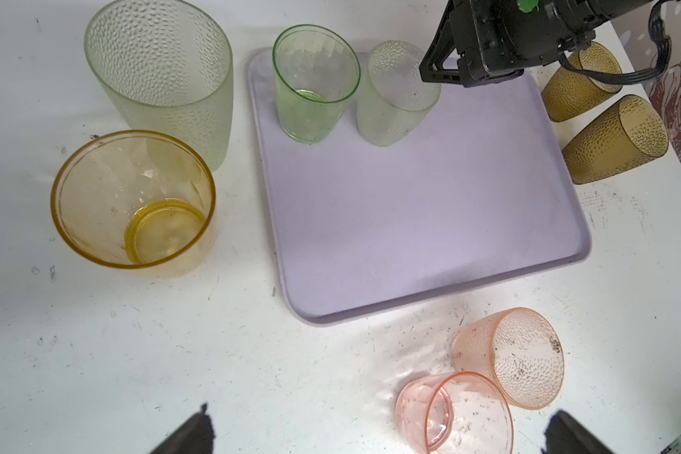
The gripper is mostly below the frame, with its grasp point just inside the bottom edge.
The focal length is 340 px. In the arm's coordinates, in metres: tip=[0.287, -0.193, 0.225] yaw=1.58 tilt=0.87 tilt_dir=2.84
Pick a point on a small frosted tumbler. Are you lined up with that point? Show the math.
Small frosted tumbler: at (385, 119)
Going straight down, the gripper lands at: (289, 388)
Gap right in the image: about 0.064 m
Gap up in the image: about 0.217 m
Image right, in the arm's axes = (cos(yaw), sin(yaw)) = (cos(1.58), sin(1.58)) = (-0.009, 1.000)
Image up, in the arm's axes = (-sin(yaw), cos(yaw)) = (-1.000, -0.009)
Move = gap right * image right + gap up * image up = 0.064 * (-0.009, 1.000) + 0.217 * (-1.000, -0.009) = (-0.218, 0.062) m
Target = tip + move = (0.287, -0.193) + (-0.218, 0.062) = (0.069, -0.131) m
Distance to move = sqrt((-0.218)^2 + 0.062^2) = 0.227 m
Lined up (within 0.02 m)? 0.227 >= 0.02, so no
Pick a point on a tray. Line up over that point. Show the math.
Tray: at (446, 212)
Going straight down, the gripper lands at: (289, 388)
Gap right in the image: about 0.158 m
Gap up in the image: about 0.167 m
Image right, in the arm's axes = (cos(yaw), sin(yaw)) = (cos(1.58), sin(1.58)) = (-0.009, 1.000)
Image up, in the arm's axes = (-sin(yaw), cos(yaw)) = (-1.000, -0.009)
Move = gap right * image right + gap up * image up = 0.158 * (-0.009, 1.000) + 0.167 * (-1.000, -0.009) = (-0.168, 0.156) m
Target = tip + move = (0.287, -0.193) + (-0.168, 0.156) = (0.119, -0.037) m
Distance to move = sqrt((-0.168)^2 + 0.156^2) = 0.229 m
Lined up before moving (within 0.02 m)? 0.229 >= 0.02, so no
